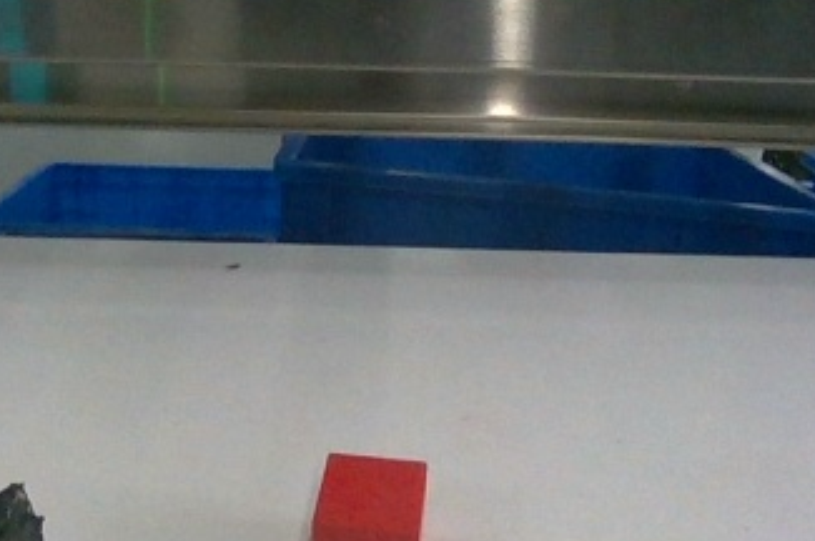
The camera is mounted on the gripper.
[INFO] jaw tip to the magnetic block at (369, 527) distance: 0.229 m
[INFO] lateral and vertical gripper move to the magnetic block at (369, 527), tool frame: left 0.011 m, down 0.154 m
